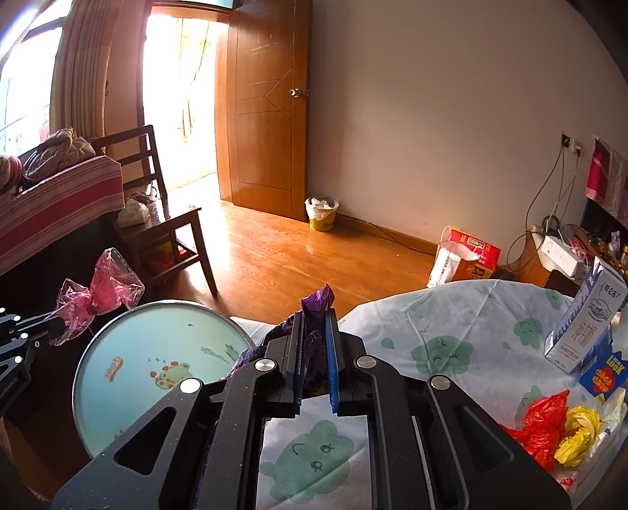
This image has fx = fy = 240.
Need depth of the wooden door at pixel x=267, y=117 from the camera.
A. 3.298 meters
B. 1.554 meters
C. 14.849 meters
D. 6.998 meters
B. 1.554 meters
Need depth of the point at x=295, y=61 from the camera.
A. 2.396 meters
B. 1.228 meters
B. 1.228 meters
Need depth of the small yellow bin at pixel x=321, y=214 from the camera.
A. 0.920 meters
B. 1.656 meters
B. 1.656 meters
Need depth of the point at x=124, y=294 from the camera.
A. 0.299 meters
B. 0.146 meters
B. 0.146 meters
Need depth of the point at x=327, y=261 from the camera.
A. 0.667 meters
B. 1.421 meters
B. 1.421 meters
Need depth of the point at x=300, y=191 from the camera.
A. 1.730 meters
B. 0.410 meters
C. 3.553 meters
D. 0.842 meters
A. 1.730 meters
